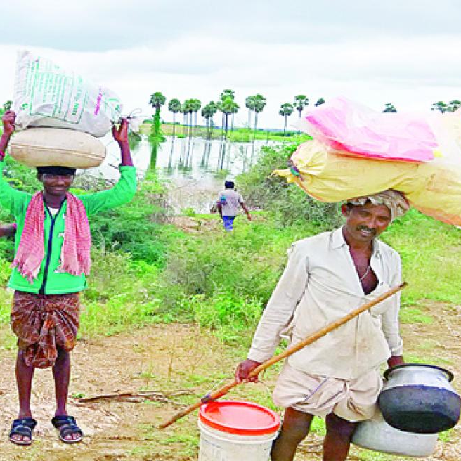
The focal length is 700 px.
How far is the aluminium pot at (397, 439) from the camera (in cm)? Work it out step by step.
Opposite edges: (357, 426), (434, 452)
Actual size: about 32.9 cm
Apparent size = sqrt((434 - 357)^2 + (452 - 426)^2) = 81 px
Depth = focal length * actual size / apparent size = 700 * 32.9 / 81 = 284.3 cm
